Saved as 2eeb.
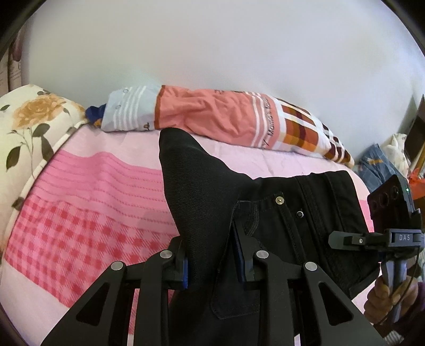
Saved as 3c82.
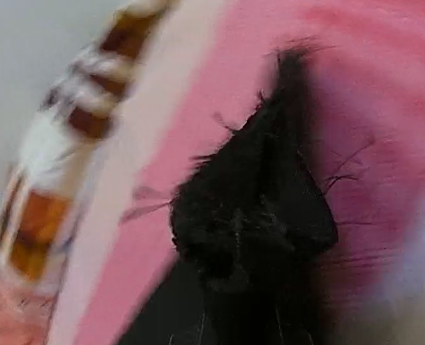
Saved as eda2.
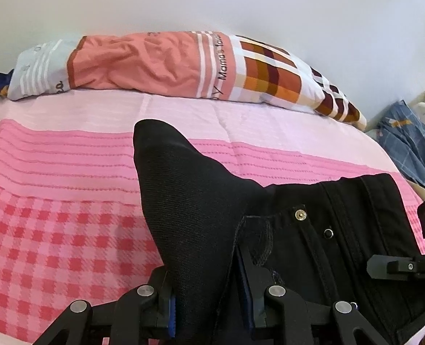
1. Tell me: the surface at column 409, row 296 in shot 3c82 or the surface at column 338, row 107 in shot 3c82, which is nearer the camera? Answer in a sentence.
Of the surface at column 409, row 296 in shot 3c82 and the surface at column 338, row 107 in shot 3c82, the camera is closer to the surface at column 409, row 296 in shot 3c82.
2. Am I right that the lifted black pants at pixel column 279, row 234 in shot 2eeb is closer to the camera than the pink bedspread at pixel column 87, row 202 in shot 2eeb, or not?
yes
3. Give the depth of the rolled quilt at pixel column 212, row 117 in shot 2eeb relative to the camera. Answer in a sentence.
From the lens, the rolled quilt at pixel column 212, row 117 in shot 2eeb is about 42.9 cm away.
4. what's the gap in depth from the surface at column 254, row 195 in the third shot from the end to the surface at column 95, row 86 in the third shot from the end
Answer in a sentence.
Taking the surface at column 254, row 195 in the third shot from the end as the reference, the surface at column 95, row 86 in the third shot from the end is farther away by 23.1 cm.
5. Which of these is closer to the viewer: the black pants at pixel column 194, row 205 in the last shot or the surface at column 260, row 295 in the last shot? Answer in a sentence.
Of the black pants at pixel column 194, row 205 in the last shot and the surface at column 260, row 295 in the last shot, the one in front from the camera's view is the surface at column 260, row 295 in the last shot.
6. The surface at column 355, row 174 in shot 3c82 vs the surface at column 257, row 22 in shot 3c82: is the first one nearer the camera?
yes
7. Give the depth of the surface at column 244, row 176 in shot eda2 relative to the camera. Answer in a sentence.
The range from the camera to the surface at column 244, row 176 in shot eda2 is 33.4 cm.
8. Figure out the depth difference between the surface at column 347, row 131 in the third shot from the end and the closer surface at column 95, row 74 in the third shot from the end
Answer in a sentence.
Compared with the surface at column 95, row 74 in the third shot from the end, the surface at column 347, row 131 in the third shot from the end is farther from the lens by 28.5 cm.
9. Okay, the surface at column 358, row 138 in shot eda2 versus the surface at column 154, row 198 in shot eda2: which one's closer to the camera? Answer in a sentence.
Checking the surface at column 358, row 138 in shot eda2 against the surface at column 154, row 198 in shot eda2, the one with less depth is the surface at column 154, row 198 in shot eda2.
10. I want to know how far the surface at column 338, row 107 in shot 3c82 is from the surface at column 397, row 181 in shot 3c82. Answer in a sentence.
The straight-line distance between the surface at column 338, row 107 in shot 3c82 and the surface at column 397, row 181 in shot 3c82 is 5.9 cm.
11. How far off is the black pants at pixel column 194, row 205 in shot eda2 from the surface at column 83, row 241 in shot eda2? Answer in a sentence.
As the crow flies, the surface at column 83, row 241 in shot eda2 to the black pants at pixel column 194, row 205 in shot eda2 is 16.8 cm.
